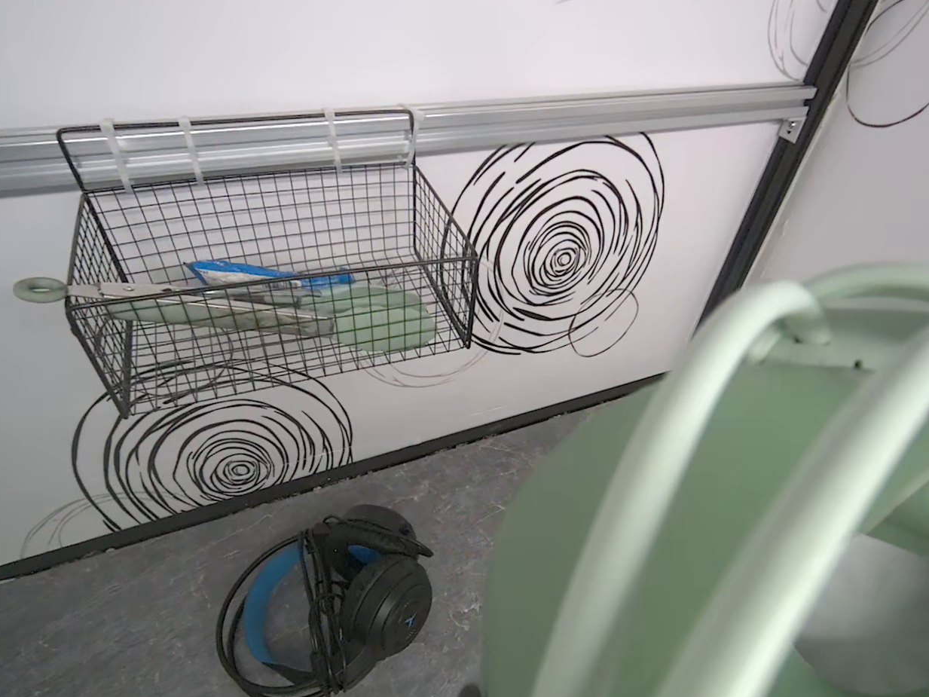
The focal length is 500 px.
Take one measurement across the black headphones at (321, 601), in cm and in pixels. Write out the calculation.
Actual span: about 17.6 cm
Edges: (279, 542), (370, 669)
Span in the image = sqrt((370 - 279)^2 + (669 - 542)^2) = 156 px
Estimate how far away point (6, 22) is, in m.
0.335
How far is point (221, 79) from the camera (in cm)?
39.9
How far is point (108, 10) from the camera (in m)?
0.350
